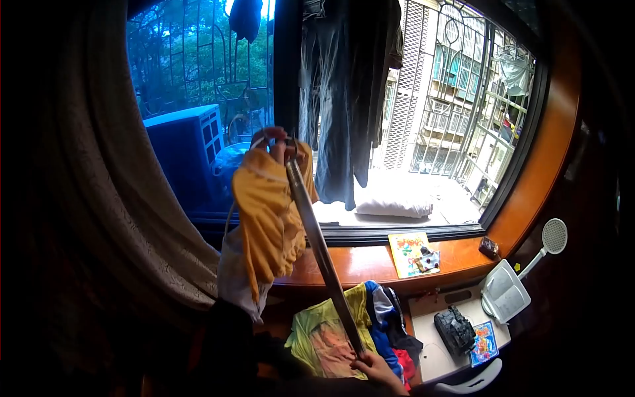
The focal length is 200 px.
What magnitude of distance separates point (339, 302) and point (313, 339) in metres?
0.373

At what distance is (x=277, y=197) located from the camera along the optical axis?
10.76 inches

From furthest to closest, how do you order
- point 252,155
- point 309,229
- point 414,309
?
point 414,309 → point 309,229 → point 252,155

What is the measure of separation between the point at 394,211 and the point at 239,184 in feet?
3.040

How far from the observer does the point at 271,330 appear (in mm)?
674

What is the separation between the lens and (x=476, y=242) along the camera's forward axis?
2.877 feet

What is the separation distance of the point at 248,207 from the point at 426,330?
0.908 meters

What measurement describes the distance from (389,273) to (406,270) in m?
0.080

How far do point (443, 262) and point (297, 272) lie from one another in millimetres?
658

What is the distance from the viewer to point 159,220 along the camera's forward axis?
43.4 cm

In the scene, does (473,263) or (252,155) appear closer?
(252,155)

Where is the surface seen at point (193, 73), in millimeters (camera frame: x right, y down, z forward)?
(-3578, -3659, 3991)

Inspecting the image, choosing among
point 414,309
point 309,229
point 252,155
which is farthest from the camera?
point 414,309

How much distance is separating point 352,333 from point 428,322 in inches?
23.55

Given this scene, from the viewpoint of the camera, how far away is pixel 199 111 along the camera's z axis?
0.780 metres

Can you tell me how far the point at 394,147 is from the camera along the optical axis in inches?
322.76

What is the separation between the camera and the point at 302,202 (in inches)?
12.69

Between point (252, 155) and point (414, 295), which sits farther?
point (414, 295)

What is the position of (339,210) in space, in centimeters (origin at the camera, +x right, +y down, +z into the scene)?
(8.9, 3.2, 100.9)

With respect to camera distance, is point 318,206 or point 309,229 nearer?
point 309,229

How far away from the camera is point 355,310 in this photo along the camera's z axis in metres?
0.639

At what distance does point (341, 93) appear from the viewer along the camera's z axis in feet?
2.156

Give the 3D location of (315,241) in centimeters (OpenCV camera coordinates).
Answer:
(-0.9, 6.1, 33.4)
